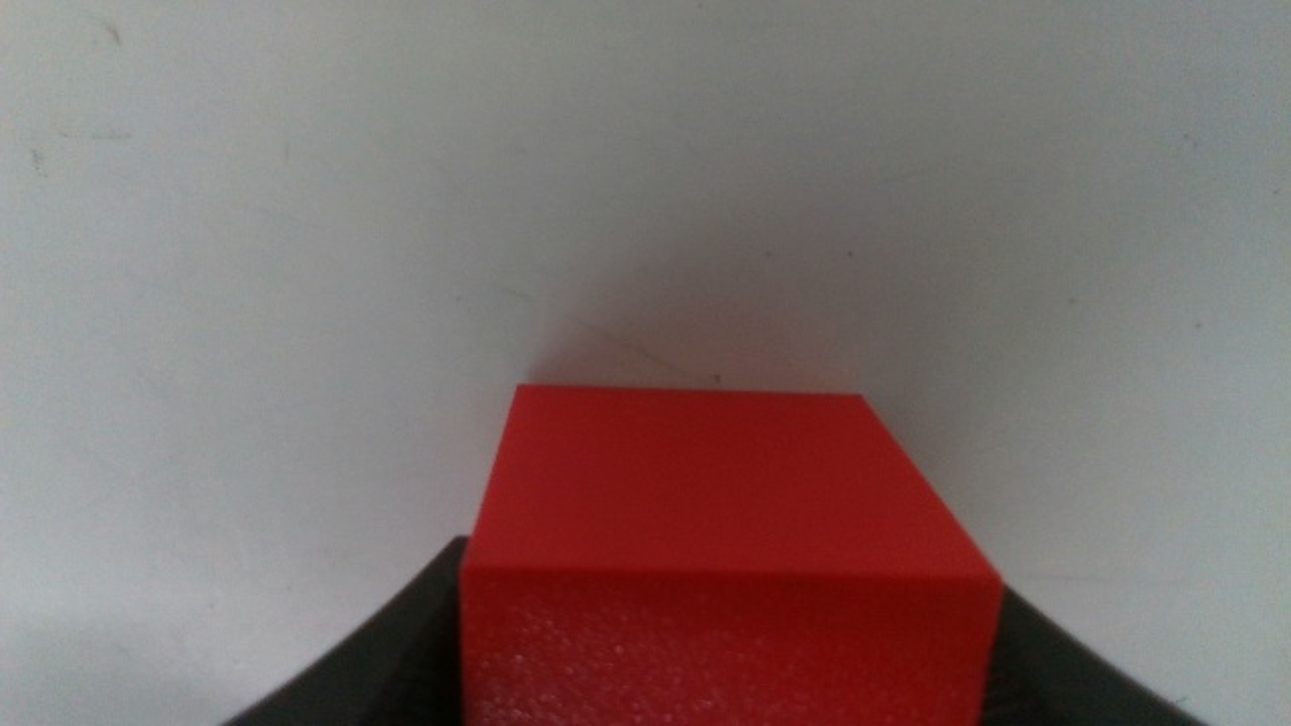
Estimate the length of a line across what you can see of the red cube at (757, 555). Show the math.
Actual span ≈ 4.9 cm
Edge pixels: (466, 555), (981, 555)
Span in the image = 981 − 466 = 515 px
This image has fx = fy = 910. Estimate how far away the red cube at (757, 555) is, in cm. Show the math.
Distance = focal length × actual span / span in the image = 910 × 4.9 / 515 = 8.7 cm
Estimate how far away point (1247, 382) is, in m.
0.12
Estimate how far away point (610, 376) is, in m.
0.12
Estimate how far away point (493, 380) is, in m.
0.12
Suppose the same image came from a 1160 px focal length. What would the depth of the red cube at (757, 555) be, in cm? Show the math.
Distance = focal length × actual span / span in the image = 1160 × 4.9 / 515 = 11.0 cm
